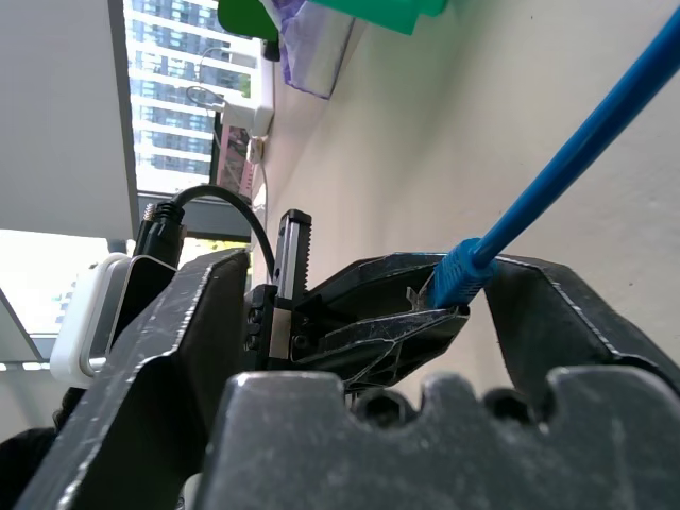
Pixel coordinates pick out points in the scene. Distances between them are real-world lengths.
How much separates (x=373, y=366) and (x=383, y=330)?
0.013 meters

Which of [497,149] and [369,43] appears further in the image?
[369,43]

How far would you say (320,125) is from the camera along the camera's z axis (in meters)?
0.429

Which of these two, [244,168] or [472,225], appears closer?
[472,225]

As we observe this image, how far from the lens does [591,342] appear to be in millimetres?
63

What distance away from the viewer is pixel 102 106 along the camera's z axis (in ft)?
2.781

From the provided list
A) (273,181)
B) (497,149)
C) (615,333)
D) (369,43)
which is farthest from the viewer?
(273,181)

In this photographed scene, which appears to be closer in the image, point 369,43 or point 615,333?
point 615,333

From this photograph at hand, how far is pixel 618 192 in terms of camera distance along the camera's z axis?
132 mm

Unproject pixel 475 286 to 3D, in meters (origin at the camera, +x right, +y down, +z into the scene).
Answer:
(0.030, 0.007, 0.090)

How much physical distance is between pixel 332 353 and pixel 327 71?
0.289 meters

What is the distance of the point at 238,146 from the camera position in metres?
0.796

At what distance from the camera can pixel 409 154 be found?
255 millimetres

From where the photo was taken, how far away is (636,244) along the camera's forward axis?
125 mm

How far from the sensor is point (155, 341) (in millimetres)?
61

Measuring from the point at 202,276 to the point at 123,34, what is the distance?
35.23 inches

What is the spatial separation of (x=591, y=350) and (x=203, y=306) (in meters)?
0.061

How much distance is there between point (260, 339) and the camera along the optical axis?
5.87 inches

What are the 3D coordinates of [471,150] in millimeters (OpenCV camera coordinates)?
(65, -51, 202)

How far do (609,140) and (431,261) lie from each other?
0.058 metres

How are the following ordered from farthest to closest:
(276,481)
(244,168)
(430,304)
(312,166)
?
(244,168)
(312,166)
(430,304)
(276,481)

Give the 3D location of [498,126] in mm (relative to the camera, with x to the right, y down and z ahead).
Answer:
(73, -58, 186)
